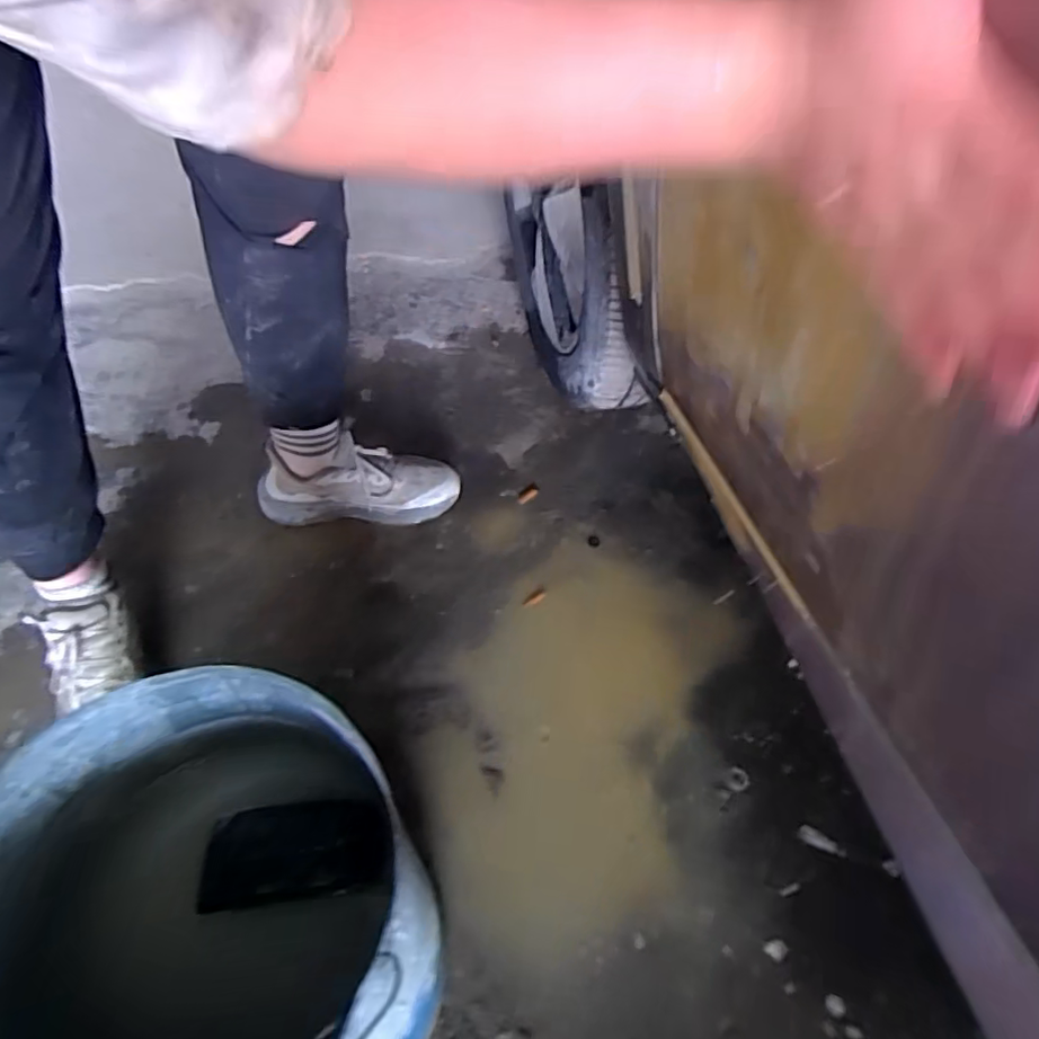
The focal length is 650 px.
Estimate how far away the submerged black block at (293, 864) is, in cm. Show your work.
Edge pixels: (202, 865), (390, 840)
True size ~ 14.6 cm
Size in pixels = sqrt((390 - 202)**2 + (865 - 840)**2) = 190 px
Distance from the camera = focal length * true size / size in pixels = 650 * 14.6 / 190 = 49.9 cm
